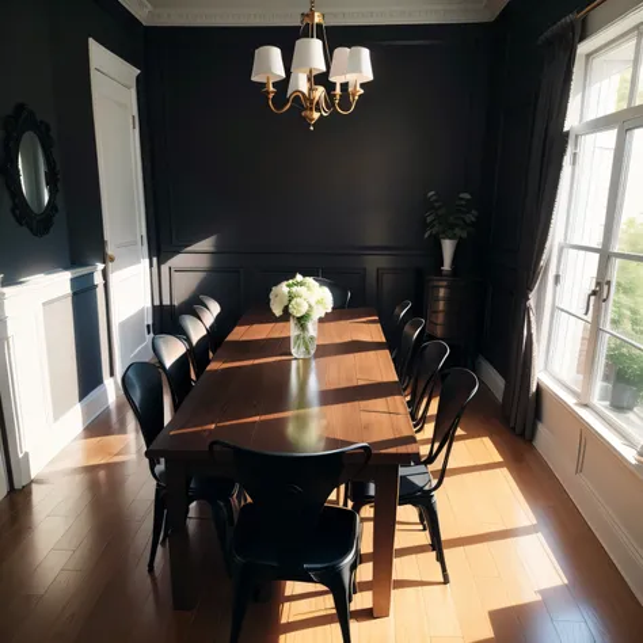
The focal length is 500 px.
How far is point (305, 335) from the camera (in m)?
2.619
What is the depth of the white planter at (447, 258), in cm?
452.7
